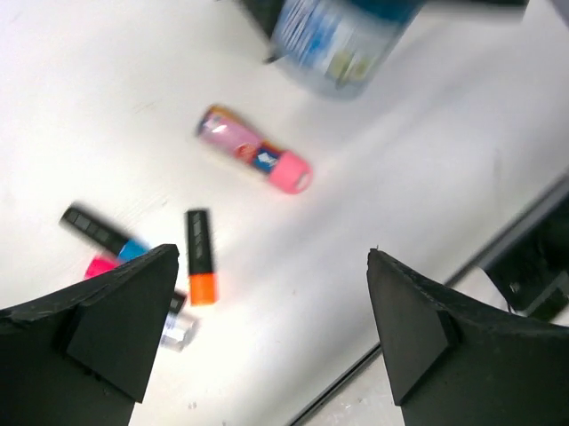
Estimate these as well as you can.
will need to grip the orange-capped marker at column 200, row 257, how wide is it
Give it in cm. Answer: Close to 2.5 centimetres.
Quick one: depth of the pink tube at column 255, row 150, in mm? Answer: Approximately 373 millimetres.
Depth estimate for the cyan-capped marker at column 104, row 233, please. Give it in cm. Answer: Somewhere near 36.6 centimetres.
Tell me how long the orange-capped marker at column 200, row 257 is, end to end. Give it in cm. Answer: 10.4 centimetres or so.
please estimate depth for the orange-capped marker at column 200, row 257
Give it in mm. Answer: About 377 millimetres from the camera.
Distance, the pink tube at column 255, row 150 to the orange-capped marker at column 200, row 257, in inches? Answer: Approximately 5.1 inches.
